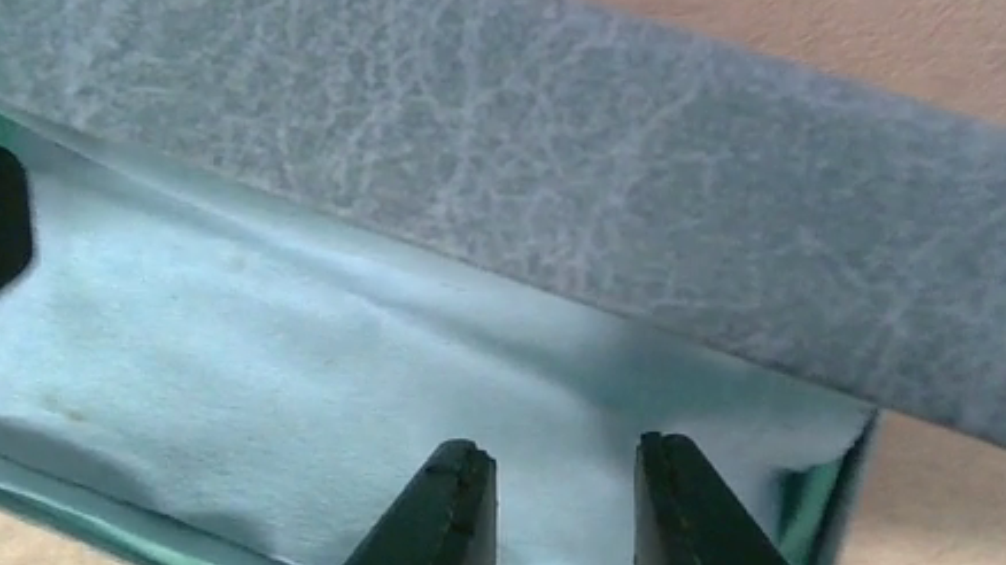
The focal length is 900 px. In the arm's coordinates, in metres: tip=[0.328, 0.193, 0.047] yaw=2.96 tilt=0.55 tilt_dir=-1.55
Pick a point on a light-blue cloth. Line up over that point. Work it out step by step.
Light-blue cloth: at (217, 357)
Where the gripper would land: (600, 426)
Error right in the image: about -0.059 m
Error up in the image: about 0.010 m
Image right, in the arm's axes = (cos(yaw), sin(yaw)) = (cos(2.96), sin(2.96)) = (-0.984, 0.181)
Image up, in the arm's axes = (-sin(yaw), cos(yaw)) = (-0.181, -0.984)
Move = error right * image right + error up * image up = -0.059 * (-0.984, 0.181) + 0.010 * (-0.181, -0.984) = (0.056, -0.021) m
New position = tip + move = (0.328, 0.193) + (0.056, -0.021) = (0.384, 0.172) m
Length of the move = sqrt(0.056^2 + (-0.021)^2) = 0.060 m
Lined up before the move (within 0.02 m)? 0.060 >= 0.02, so no
